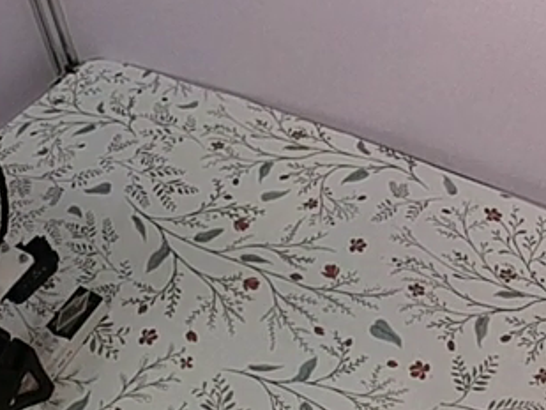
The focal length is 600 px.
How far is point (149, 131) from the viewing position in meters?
0.716

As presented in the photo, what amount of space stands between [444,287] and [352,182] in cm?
15.6

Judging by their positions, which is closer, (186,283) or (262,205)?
(186,283)

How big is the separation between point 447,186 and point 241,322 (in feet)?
0.858

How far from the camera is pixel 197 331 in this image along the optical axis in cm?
51.8

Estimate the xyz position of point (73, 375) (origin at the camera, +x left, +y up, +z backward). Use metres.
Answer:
(0.173, -0.150, -0.492)

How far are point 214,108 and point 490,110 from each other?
1.095ft

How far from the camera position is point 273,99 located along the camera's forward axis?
2.393ft

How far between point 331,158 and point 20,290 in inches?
14.35

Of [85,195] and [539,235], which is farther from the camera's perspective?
[85,195]

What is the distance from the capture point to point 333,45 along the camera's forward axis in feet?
2.053

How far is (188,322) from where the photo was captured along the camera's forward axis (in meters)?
0.524

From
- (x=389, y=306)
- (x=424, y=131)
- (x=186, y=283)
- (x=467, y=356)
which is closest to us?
(x=467, y=356)

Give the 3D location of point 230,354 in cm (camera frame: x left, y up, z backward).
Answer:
(3.5, -12.6, -49.9)

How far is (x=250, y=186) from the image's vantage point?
63.9cm

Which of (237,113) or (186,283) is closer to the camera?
(186,283)

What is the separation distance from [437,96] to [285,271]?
0.237 m

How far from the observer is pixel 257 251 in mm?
575

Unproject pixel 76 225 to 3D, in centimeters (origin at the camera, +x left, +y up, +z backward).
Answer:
(20.9, -2.2, -61.9)

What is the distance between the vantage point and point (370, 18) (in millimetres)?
581

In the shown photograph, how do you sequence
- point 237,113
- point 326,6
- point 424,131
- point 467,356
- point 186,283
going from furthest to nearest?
point 237,113 > point 424,131 > point 326,6 > point 186,283 > point 467,356

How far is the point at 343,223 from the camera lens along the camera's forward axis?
1.941 feet

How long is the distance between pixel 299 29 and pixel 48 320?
15.67 inches
